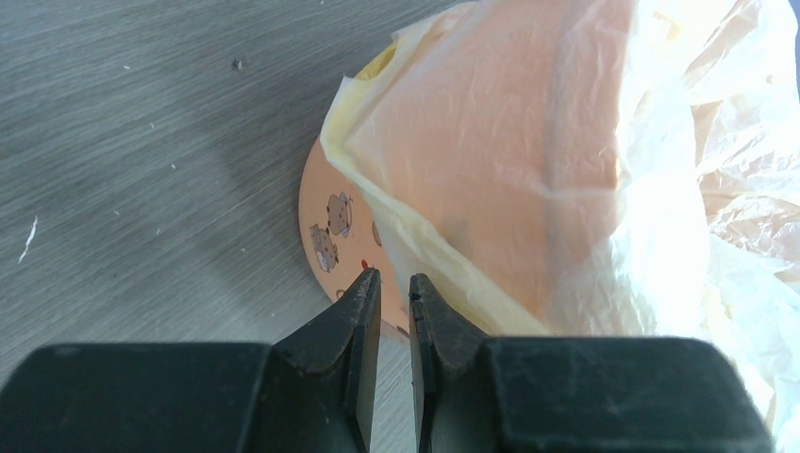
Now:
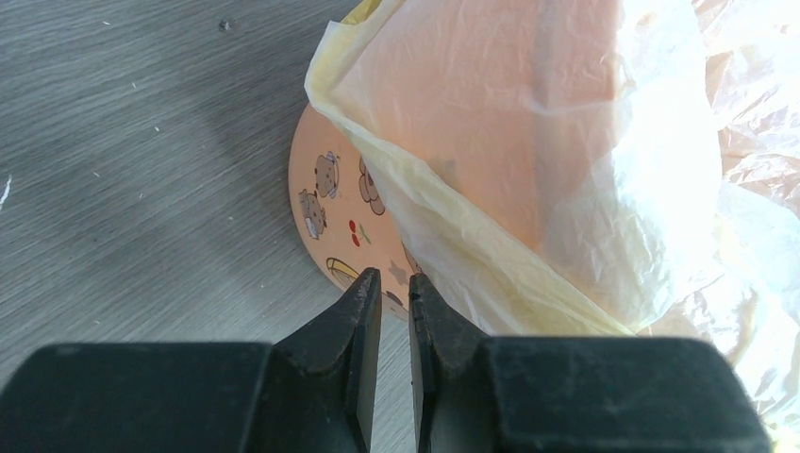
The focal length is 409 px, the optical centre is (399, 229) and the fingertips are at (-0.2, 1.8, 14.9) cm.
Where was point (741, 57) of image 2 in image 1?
[730, 105]
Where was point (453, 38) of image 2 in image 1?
[463, 112]
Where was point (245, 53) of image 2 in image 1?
[257, 90]
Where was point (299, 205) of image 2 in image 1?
[310, 238]
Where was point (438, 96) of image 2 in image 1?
[449, 164]
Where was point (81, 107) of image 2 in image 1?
[103, 148]
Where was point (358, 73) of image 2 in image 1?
[372, 128]
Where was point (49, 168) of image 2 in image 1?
[72, 208]
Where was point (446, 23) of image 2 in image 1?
[457, 97]
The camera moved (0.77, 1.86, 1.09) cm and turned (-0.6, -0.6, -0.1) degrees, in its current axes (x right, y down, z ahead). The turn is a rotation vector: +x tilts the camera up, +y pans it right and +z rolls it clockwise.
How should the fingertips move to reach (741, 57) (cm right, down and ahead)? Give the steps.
Match in image 1: (730, 105)
Lens distortion: small
Corrected for the turn = (730, 105) rotated by (0.6, 0.6, 0.1) degrees = (738, 100)
Shift in y = 100 - 57 = 43 px
Pixels from centre = 100 - 229 = -129 px
Depth = (focal length × move down - pixels from centre × move ahead) / shift = (409 × 1.86 - (-129) × 1.09) / 43 = (760.74 - (-140.61)) / 43 = 901.35 / 43 = 21.0 cm
Right of the camera ≈ 17.8 cm
Down from the camera ≈ -9.0 cm
From the fingertips = (right, down, depth) - fingertips = (17.8, -9.0, 21.0) - (-0.2, 1.8, 14.9) = (18.0, -10.8, 6.1) cm
Between the fingers? no
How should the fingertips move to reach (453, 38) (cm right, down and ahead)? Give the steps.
Match in image 1: (463, 112)
Lens distortion: small
Corrected for the turn = (463, 112) rotated by (0.6, 0.6, 0.1) degrees = (468, 107)
Shift in y = 107 - 38 = 69 px
Pixels from centre = 107 - 229 = -122 px
Depth = (focal length × move down - pixels from centre × move ahead) / shift = (409 × 1.86 - (-122) × 1.09) / 69 = (760.74 - (-132.98)) / 69 = 893.72 / 69 = 13.0 cm
Right of the camera = (x - centre x) × depth / focal length = (453 - 399) × 13.0 / 409 = 1.7 cm
Down from the camera = (y - centre y) × depth / focal length = (38 - 229) × 13.0 / 409 = -6.1 cm
From the fingertips = (right, down, depth) - fingertips = (1.7, -6.1, 13.0) - (-0.2, 1.8, 14.9) = (1.9, -7.9, -1.9) cm
Between the fingers? no
